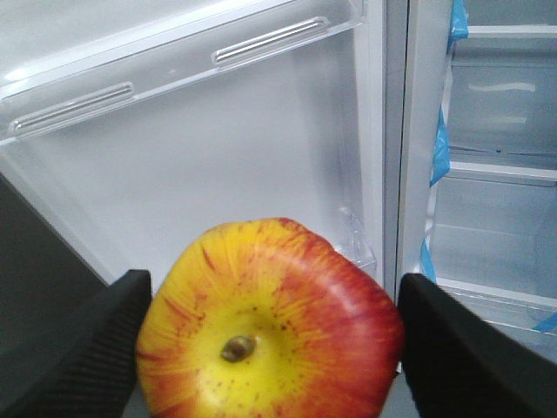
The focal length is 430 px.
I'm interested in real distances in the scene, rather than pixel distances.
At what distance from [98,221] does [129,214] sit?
0.099ft

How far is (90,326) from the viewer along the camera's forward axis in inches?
3.37

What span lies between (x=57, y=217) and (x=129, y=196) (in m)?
0.07

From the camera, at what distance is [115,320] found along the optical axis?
3.65 inches

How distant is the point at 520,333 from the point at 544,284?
15.6cm

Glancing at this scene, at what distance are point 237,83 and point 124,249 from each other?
0.716ft

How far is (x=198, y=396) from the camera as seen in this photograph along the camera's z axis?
9.4 centimetres

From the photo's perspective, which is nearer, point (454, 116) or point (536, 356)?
point (536, 356)

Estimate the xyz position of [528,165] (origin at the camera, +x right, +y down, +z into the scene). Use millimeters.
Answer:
(631, -75, 1088)

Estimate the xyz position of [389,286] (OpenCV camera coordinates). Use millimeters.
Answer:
(182, 150, 701)

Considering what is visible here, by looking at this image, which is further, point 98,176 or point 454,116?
point 454,116

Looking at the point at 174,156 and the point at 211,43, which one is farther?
the point at 174,156

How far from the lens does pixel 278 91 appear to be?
0.40 m

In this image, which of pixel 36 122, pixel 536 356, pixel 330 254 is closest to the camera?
pixel 536 356

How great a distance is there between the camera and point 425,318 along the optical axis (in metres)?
0.10

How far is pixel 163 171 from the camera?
421mm

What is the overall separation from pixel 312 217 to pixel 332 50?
228 millimetres

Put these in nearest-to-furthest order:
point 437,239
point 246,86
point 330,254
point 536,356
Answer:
point 536,356
point 330,254
point 246,86
point 437,239

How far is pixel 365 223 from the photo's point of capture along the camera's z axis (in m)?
0.53

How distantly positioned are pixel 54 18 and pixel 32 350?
29.1 cm

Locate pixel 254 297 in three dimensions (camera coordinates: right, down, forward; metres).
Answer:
(-0.005, 0.023, 0.098)

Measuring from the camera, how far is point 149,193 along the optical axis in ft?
1.42

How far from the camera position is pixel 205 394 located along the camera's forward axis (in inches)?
3.72
